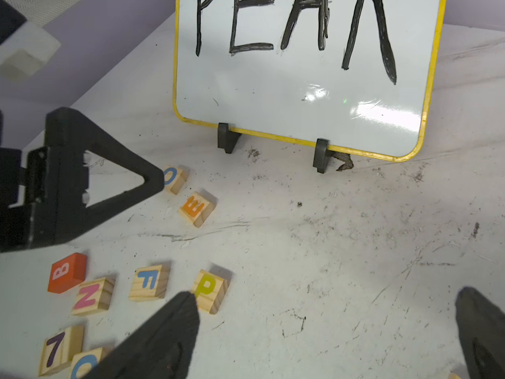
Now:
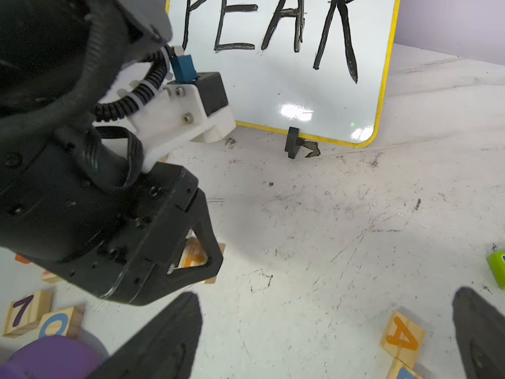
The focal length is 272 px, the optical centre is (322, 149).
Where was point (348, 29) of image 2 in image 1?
[382, 17]
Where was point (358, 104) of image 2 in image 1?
[398, 109]
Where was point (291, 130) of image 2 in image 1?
[319, 141]
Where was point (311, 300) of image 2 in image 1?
[351, 350]
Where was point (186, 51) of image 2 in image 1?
[199, 55]
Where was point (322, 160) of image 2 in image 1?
[357, 174]
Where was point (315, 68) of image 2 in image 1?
[344, 68]
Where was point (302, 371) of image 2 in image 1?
out of view
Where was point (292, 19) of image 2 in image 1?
[315, 10]
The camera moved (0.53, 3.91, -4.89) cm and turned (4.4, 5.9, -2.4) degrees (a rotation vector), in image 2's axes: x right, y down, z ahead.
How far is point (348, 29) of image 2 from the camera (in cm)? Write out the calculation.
Match in image 1: (382, 17)
Lens distortion: small, but non-square pixels can throw off triangulation
Estimated depth: about 34.2 cm
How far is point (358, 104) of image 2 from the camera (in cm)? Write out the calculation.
Match in image 1: (398, 109)
Lens distortion: small
Corrected for the turn = (398, 109) rotated by (-4.4, -5.9, 2.4) degrees = (369, 133)
Parallax in y = 133 - 104 = 29 px
Pixels from centre = 133 - 149 = -16 px
Depth = (focal length * move down - pixels from centre * move ahead) / parallax = (272 * 3.91 - (-16) * (-4.89)) / 29 = (1063.52 - 78.24) / 29 = 985.28 / 29 = 34.0 cm
